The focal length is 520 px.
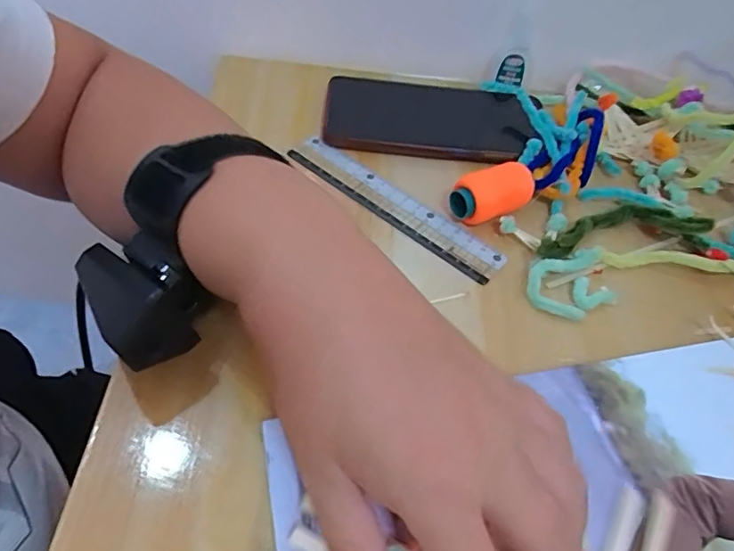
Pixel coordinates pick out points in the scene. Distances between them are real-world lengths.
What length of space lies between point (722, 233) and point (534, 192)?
0.436ft

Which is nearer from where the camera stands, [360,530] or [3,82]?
[360,530]

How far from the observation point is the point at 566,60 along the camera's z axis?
1.444 feet

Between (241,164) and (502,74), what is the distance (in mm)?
283

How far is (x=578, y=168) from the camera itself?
34.7cm

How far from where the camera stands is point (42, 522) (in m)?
0.27

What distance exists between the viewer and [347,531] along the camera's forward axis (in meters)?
0.17

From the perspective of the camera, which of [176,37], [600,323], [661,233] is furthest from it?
[176,37]

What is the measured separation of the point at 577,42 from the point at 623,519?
0.34m

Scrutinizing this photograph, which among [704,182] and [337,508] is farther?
[704,182]

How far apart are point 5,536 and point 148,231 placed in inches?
6.36

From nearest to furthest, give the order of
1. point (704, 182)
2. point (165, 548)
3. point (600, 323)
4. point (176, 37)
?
point (165, 548) → point (600, 323) → point (704, 182) → point (176, 37)

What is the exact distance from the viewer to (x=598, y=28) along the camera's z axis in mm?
374

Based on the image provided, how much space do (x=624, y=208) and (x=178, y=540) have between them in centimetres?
31.6

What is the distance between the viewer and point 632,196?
1.127 feet

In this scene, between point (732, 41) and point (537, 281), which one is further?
point (732, 41)

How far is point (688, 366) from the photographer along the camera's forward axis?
0.27 m

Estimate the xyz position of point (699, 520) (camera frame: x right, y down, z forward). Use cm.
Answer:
(14.3, 10.5, 22.1)

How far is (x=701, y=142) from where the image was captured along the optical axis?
1.314ft

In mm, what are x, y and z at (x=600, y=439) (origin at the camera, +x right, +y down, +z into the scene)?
(108, 75, 238)

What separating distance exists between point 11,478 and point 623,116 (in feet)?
1.53

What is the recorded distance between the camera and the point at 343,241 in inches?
7.81

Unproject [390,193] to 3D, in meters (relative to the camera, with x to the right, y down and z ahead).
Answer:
(0.016, -0.053, 0.339)
